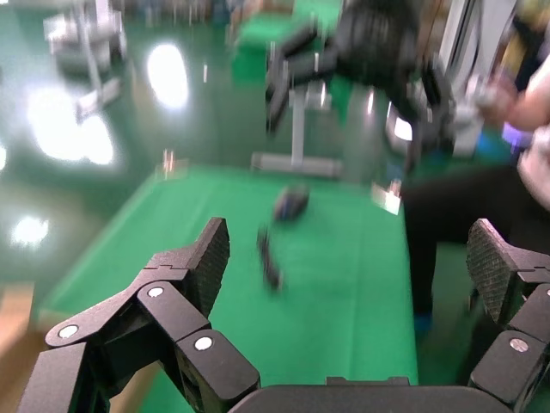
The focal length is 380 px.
Any idea how wide the mouse at [290, 206] is?

6.2cm

